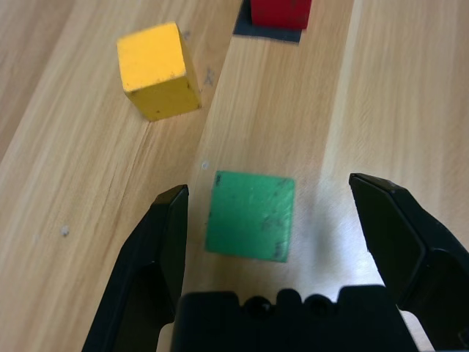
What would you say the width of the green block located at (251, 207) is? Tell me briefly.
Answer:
About 5 cm.
